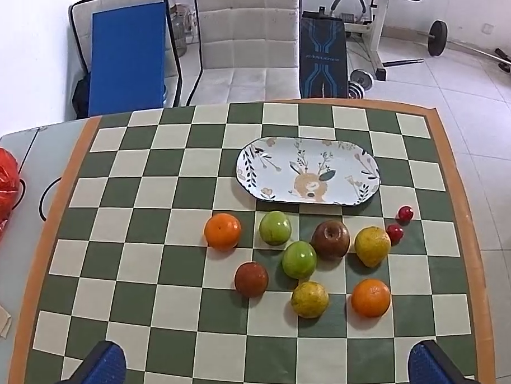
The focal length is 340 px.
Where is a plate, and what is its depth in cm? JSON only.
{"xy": [277, 168], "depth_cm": 66.6}
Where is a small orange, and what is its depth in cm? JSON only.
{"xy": [370, 300], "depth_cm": 51.4}
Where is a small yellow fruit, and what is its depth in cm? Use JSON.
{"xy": [370, 244], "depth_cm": 55.0}
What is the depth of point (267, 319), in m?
0.54
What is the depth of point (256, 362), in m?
0.51
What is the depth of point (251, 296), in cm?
54.2
